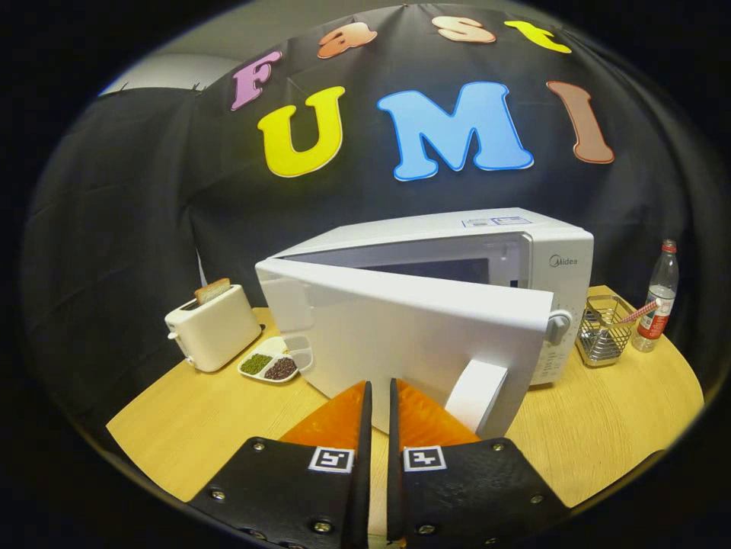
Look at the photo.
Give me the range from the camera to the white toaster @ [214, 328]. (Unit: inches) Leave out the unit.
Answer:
19.0
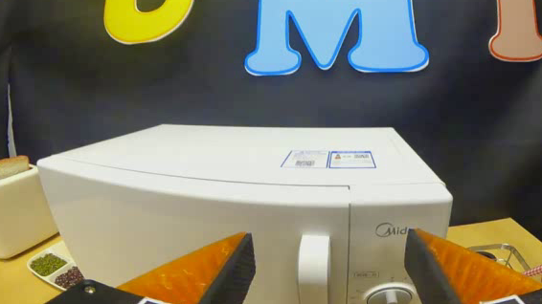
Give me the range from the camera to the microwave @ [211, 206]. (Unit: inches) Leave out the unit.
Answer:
8.0
